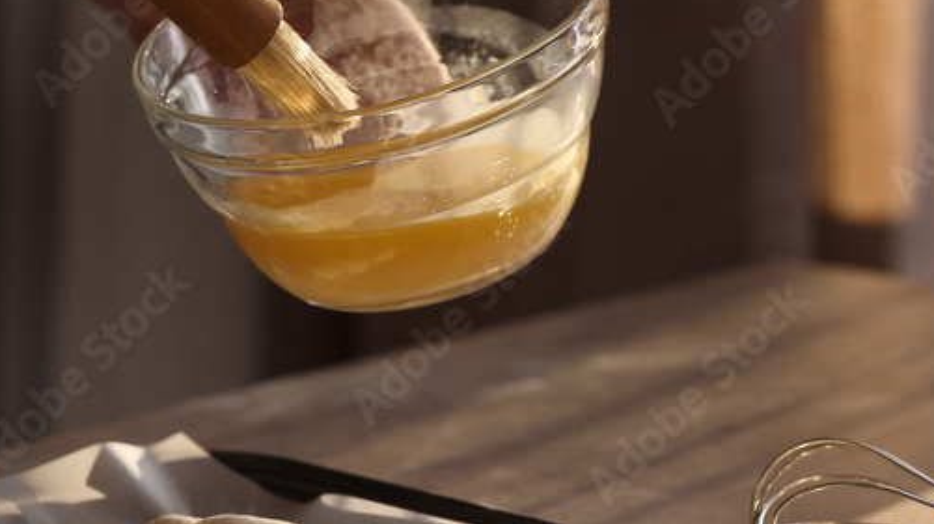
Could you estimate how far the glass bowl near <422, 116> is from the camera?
77.3 cm.
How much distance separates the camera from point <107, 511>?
Somewhere near 88.1 cm.
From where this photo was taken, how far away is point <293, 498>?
Looks like 88.6 cm.
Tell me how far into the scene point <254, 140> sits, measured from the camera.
Depth: 79.0 cm.
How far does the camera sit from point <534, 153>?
It's 80.6 cm away.
